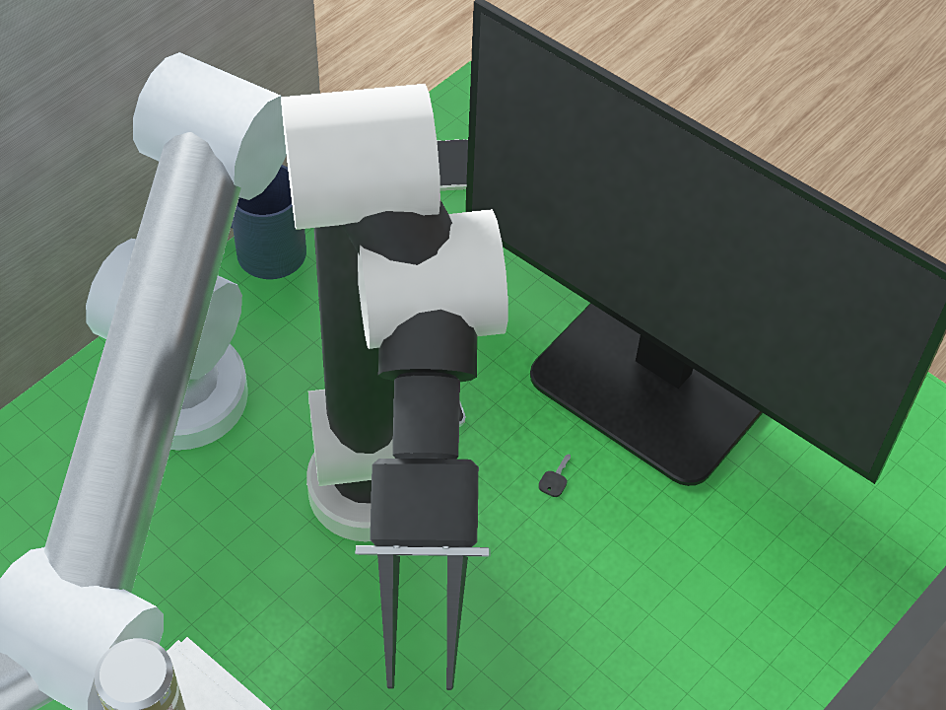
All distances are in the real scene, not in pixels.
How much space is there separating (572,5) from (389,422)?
1.942 m

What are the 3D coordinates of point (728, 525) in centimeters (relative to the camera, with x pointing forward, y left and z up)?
(157.0, -25.3, -16.8)

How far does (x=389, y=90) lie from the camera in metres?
1.067

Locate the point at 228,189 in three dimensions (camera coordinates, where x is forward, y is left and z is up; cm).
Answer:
(140.5, 21.6, 14.6)

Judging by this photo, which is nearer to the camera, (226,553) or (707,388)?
(226,553)

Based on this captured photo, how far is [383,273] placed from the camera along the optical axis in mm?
1084

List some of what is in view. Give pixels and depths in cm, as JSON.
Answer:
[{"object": "mug", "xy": [270, 234], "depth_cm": 166.9}, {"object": "key", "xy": [554, 480], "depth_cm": 159.0}]

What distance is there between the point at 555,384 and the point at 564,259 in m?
0.132

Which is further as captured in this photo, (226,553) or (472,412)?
(472,412)

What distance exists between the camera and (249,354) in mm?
1672

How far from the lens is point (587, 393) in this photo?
1644mm

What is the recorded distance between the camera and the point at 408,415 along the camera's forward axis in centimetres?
109.5

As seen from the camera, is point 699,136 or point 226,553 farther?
point 226,553

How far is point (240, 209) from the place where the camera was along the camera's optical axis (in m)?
1.651

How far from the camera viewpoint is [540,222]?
159.9 cm

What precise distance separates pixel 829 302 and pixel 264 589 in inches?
23.23

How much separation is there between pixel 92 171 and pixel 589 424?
29.76 inches

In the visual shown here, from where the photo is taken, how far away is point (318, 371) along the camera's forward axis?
65.46 inches
